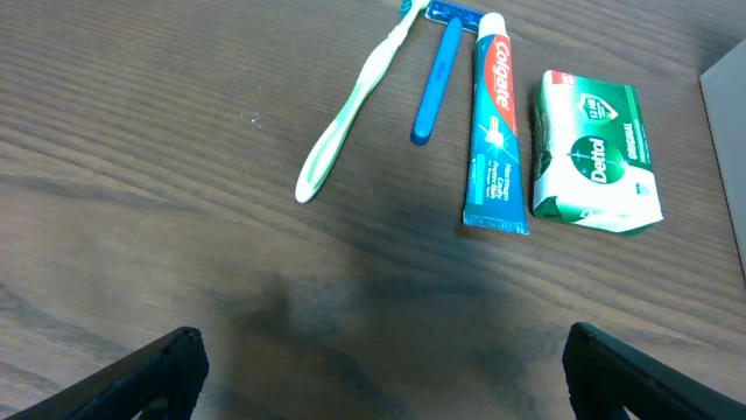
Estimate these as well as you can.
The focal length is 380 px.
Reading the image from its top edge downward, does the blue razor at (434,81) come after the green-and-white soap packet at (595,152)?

no

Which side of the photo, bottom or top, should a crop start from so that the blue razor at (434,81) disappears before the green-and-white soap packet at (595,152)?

top

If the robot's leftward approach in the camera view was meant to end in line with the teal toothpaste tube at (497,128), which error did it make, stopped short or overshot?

overshot

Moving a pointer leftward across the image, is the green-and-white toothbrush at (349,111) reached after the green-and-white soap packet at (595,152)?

yes

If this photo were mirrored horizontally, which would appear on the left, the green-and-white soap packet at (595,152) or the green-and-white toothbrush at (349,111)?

the green-and-white soap packet

